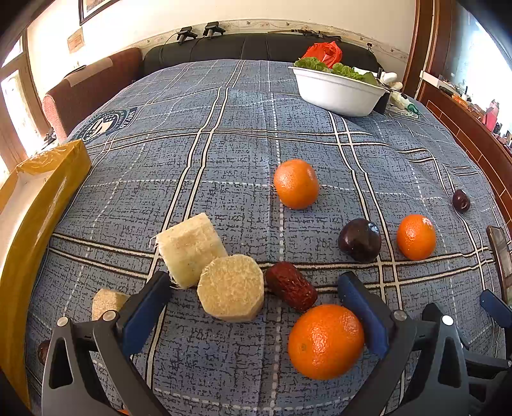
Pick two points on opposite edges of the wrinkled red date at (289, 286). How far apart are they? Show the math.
Real span ≈ 1.6 cm
Endpoints: (279, 297), (302, 275)
Span in pixels = √((302 − 279)² + (297 − 275)²) = 32 px
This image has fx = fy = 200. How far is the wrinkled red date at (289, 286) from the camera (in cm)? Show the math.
Distance from the camera = focal length × real span / span in pixels = 200 × 1.6 / 32 = 10.0 cm
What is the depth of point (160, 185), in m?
0.158
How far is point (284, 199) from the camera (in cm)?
13.4
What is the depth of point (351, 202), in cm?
14.8
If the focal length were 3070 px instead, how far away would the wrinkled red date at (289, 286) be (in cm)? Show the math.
Distance from the camera = focal length × real span / span in pixels = 3070 × 1.6 / 32 = 153.5 cm
